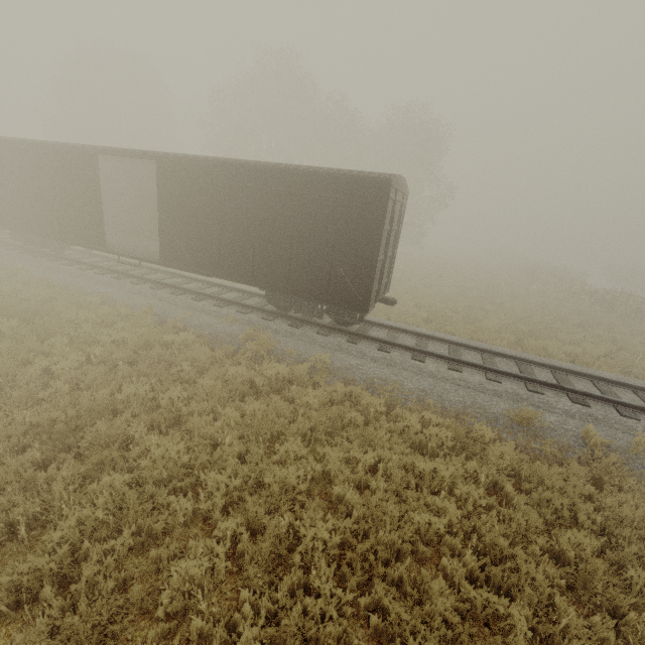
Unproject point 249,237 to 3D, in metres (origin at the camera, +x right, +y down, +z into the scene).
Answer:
(-2.32, -2.71, 10.25)

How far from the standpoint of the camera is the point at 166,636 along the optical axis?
3.52m

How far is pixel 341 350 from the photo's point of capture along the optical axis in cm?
986

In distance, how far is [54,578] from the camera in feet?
11.9

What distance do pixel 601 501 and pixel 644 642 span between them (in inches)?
93.4

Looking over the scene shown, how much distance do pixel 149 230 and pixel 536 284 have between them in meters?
32.9

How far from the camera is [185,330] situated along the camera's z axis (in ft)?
33.9

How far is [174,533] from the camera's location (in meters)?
4.46

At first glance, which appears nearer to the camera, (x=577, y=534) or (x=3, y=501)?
(x=3, y=501)

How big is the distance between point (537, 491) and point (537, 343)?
8.21 meters

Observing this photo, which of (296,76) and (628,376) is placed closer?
(628,376)

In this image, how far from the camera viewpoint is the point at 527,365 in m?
10.2

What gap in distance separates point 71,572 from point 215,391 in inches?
142

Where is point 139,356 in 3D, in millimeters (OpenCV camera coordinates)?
(-4795, 885, 8453)

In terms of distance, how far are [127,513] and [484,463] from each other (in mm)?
6170

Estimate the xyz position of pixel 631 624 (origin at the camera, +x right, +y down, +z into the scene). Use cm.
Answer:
(386, 378, 404)

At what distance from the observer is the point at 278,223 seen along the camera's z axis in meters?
9.75

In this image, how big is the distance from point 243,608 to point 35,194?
16978 mm

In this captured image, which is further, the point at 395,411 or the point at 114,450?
the point at 395,411

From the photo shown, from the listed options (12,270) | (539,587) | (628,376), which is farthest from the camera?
(12,270)

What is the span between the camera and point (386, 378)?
8.68 meters

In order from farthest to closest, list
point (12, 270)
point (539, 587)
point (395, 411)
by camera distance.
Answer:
1. point (12, 270)
2. point (395, 411)
3. point (539, 587)

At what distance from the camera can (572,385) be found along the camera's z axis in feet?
30.3
